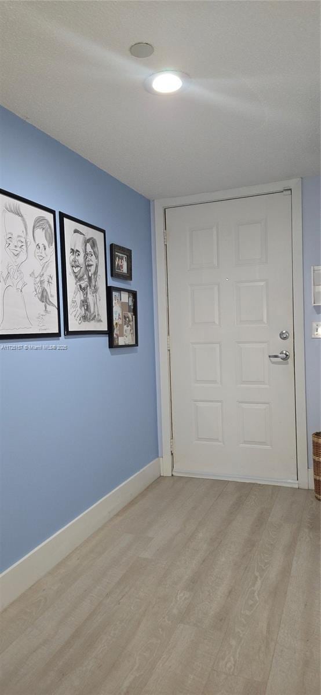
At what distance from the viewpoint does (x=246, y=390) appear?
3529 mm

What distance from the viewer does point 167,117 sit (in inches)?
89.7

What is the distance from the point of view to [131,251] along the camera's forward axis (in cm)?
335

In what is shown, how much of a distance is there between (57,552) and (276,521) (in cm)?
130

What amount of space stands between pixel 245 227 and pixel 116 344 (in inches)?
52.9

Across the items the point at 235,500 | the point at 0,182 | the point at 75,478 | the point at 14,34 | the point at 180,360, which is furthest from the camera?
the point at 180,360

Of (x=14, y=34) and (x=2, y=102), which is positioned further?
(x=2, y=102)

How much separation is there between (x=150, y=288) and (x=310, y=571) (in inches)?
90.9

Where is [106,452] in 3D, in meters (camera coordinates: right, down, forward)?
(-0.34, 0.67, 2.96)

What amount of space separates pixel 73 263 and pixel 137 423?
1360 millimetres

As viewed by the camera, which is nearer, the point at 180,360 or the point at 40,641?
the point at 40,641

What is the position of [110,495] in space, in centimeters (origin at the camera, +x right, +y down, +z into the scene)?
(-32, 95, 296)

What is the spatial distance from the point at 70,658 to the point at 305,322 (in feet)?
8.23

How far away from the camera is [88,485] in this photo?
2736 mm

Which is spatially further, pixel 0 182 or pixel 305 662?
pixel 0 182

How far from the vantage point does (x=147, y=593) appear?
2.10 m

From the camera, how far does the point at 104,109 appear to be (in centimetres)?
218

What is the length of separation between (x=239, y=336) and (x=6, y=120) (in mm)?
2153

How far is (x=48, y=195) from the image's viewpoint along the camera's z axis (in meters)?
2.42

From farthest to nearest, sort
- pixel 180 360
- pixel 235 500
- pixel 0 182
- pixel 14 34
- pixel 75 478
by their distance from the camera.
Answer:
pixel 180 360, pixel 235 500, pixel 75 478, pixel 0 182, pixel 14 34

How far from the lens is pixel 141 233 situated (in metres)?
3.56

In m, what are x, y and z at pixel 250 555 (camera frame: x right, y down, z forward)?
(0.47, 1.08, 2.40)

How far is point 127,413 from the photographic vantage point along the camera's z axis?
129 inches
